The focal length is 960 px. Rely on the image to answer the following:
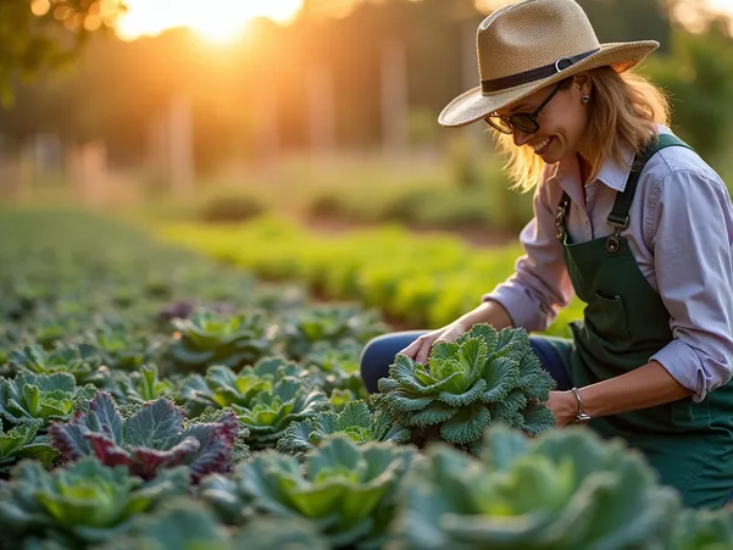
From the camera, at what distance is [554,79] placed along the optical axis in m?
2.58

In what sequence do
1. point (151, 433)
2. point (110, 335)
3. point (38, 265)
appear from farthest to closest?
point (38, 265) → point (110, 335) → point (151, 433)

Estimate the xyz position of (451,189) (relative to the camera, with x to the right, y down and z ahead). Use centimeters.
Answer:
(182, -182, 2051)

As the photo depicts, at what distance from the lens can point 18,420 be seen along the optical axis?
2739mm

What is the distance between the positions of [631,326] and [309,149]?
45928mm

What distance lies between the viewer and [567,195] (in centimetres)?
298

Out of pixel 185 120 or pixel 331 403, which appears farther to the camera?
pixel 185 120

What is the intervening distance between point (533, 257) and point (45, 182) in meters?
44.3

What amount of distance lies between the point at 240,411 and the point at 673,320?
1.26 metres

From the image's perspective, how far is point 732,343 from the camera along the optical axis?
251 centimetres

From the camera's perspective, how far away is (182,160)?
34.1 meters

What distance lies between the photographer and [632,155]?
105 inches

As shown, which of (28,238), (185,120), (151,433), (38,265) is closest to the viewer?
(151,433)

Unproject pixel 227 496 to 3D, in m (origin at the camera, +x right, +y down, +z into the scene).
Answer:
(-0.27, 0.43, 1.89)

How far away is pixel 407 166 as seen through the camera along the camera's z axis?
29809 millimetres

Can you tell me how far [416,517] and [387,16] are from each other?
1978 inches

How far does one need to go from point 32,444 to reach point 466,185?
18.5 meters

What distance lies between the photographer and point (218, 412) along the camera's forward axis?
2618 millimetres

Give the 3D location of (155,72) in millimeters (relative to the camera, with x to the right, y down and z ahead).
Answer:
(-8469, -8130, 38799)

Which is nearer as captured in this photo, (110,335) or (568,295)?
(568,295)

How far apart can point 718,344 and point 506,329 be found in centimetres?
55

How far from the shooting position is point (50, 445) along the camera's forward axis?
8.44 ft

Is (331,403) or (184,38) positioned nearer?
(331,403)
